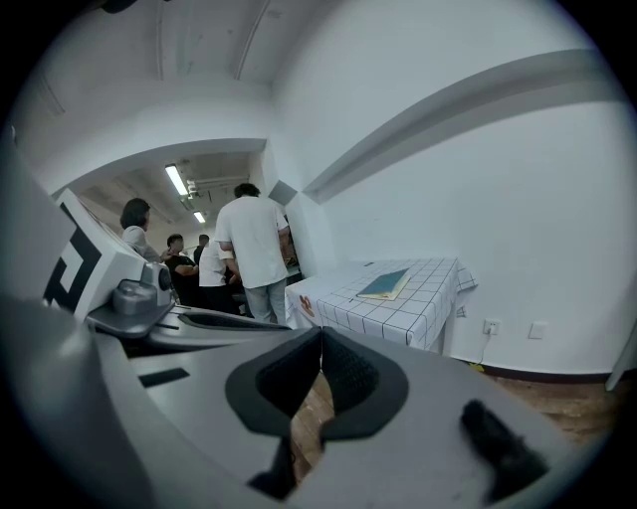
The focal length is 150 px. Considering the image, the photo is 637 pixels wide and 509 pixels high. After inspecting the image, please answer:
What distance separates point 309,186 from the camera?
4.062 feet

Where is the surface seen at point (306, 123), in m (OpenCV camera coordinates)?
(-0.114, -1.055, 1.004)

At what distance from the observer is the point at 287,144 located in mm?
1292

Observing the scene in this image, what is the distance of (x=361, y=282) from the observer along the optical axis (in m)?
0.679

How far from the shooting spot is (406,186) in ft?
2.369

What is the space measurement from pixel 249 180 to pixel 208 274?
8.629 ft

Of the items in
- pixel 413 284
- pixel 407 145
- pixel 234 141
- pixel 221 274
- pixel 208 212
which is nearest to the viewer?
pixel 413 284

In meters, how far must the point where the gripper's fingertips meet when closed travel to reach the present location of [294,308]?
0.883

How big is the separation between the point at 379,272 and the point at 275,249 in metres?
0.775

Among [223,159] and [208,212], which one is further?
[208,212]

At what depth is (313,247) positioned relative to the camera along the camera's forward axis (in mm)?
1346

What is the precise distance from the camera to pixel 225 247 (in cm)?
101.6

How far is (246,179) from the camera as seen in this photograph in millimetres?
3121

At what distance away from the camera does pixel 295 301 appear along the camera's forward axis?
0.855 meters

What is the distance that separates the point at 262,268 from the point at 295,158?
104.7cm

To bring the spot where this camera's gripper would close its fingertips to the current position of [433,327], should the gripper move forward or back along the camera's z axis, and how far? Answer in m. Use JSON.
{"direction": "forward", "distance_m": 0.245}

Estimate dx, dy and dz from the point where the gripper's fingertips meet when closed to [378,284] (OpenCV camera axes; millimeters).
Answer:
(236, 73, 452)

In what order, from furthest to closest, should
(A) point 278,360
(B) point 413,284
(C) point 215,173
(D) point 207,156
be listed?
(C) point 215,173, (D) point 207,156, (B) point 413,284, (A) point 278,360

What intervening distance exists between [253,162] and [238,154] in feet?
1.459

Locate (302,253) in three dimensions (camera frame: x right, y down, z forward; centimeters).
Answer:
(-18.6, 0.3, 154.6)

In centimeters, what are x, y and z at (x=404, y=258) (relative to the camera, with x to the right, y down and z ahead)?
(51.7, 3.9, 84.9)

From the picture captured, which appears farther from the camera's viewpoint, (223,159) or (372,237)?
(223,159)

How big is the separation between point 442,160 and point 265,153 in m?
1.586

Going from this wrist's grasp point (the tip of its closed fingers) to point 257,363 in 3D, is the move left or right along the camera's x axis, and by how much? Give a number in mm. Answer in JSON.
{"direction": "left", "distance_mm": 20}

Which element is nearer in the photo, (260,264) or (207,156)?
(260,264)

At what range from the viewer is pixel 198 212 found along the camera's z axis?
395.6 centimetres

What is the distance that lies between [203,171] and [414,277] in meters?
4.054
